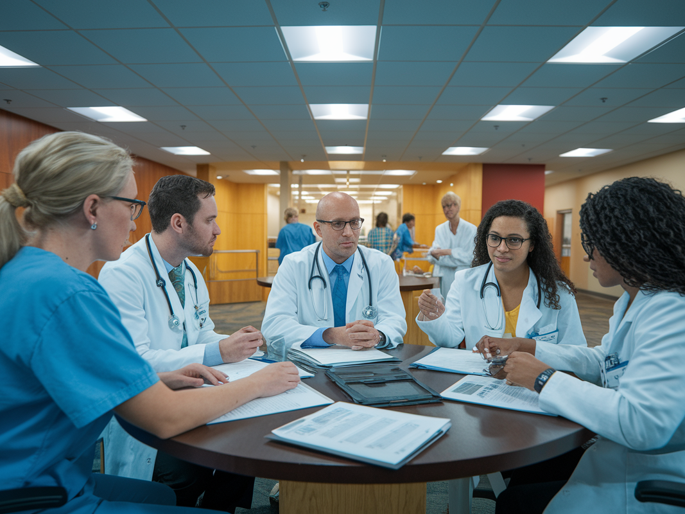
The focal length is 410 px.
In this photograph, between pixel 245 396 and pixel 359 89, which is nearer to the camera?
pixel 245 396

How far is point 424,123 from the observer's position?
6888mm

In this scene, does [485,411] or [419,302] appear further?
[419,302]

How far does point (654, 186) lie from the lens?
1.20 meters

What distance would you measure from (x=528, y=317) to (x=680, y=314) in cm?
99

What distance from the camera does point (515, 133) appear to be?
291 inches

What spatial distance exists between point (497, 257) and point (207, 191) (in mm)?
1505

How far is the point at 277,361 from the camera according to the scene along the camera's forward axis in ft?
5.40

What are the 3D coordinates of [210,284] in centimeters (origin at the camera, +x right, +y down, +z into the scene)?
(-298, 63, 932)

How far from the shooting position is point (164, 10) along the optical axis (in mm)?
3463

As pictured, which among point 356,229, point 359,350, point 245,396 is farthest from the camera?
point 356,229

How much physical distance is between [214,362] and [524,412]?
3.42 ft

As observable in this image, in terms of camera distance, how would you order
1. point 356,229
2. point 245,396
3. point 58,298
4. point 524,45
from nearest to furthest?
point 58,298 → point 245,396 → point 356,229 → point 524,45

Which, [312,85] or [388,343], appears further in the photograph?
[312,85]

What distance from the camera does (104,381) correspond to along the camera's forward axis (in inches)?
33.9

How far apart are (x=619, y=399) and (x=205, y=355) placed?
1277mm

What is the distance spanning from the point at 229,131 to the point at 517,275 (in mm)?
6505

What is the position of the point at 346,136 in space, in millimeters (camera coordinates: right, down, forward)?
(74, -2293, 7887)

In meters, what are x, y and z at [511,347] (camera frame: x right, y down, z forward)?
(0.65, 0.35, 1.58)

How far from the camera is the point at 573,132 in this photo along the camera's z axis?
23.9 feet

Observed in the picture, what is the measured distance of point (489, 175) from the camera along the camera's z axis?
10.5 meters

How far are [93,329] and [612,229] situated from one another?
138 centimetres

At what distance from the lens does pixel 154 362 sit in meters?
1.45
